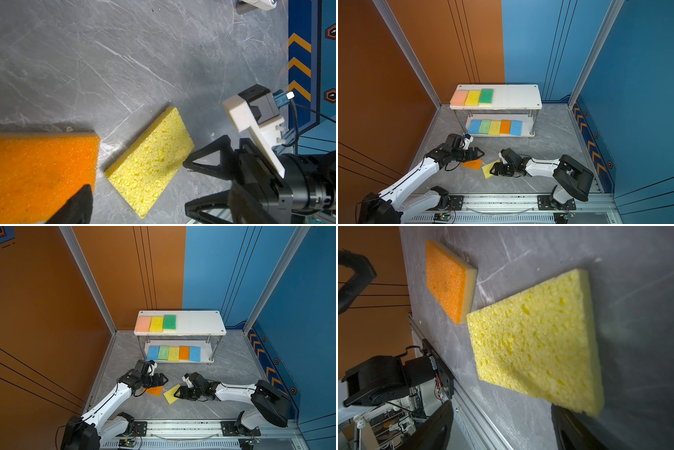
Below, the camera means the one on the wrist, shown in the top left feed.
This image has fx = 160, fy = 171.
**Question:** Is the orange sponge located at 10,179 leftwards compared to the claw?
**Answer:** Yep

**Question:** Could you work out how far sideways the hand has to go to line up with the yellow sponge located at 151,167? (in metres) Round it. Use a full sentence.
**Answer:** To be in line with the yellow sponge located at 151,167, the fingertips should slide 0.01 m to the left.

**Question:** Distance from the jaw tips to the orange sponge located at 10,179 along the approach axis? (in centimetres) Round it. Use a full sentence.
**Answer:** The axial distance from the jaws to the orange sponge located at 10,179 is 3 cm.

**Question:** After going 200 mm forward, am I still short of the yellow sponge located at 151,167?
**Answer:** Nope

